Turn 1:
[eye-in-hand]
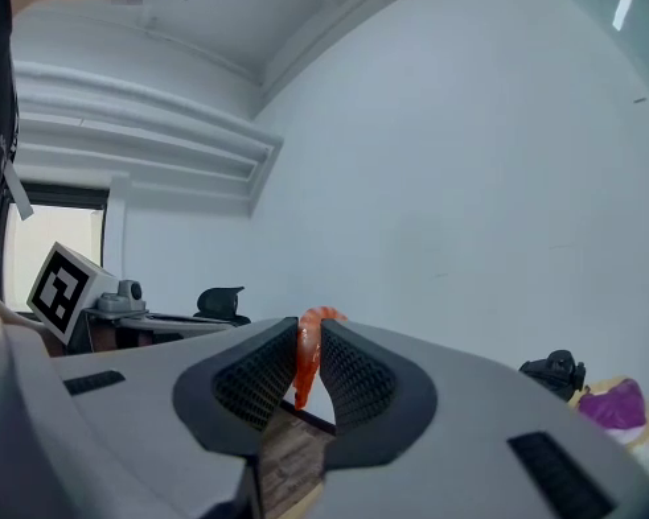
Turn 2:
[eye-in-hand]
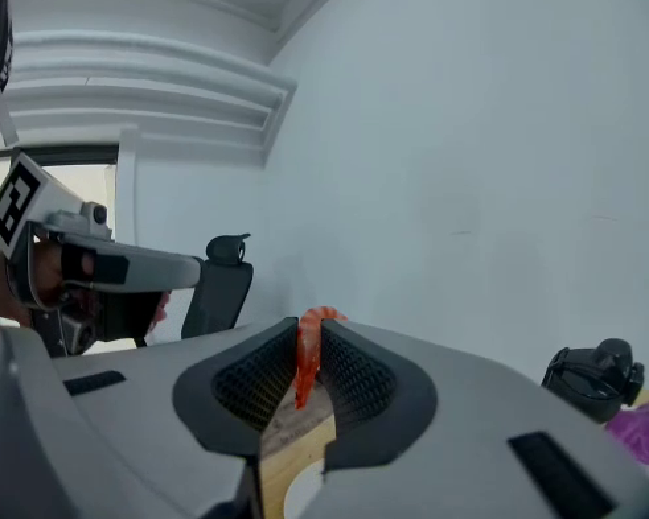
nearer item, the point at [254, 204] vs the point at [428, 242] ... the point at [428, 242]
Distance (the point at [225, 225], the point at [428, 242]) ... 1.282 m
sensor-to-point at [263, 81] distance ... 0.912 m
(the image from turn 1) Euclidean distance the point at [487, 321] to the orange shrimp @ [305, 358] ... 0.794 m
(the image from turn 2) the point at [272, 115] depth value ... 1.257 m
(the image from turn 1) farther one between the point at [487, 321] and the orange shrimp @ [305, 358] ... the point at [487, 321]
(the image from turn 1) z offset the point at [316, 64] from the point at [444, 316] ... 0.282 m
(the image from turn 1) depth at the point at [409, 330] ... 0.809 m
